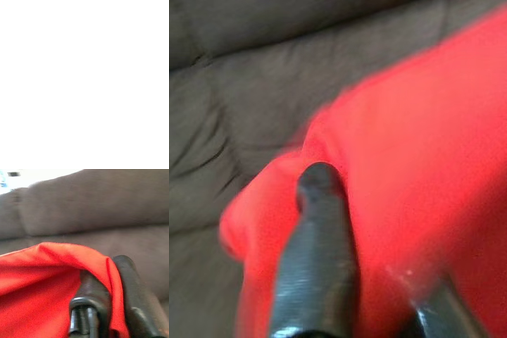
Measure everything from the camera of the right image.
How far away from the viewer does the spot at pixel 365,260 sit?
Answer: About 0.057 meters
From this vantage point, how far off is the spot at pixel 232,34?
Answer: About 0.458 meters
How far away from the viewer does the spot at pixel 320,257 sit?
Answer: About 0.054 meters
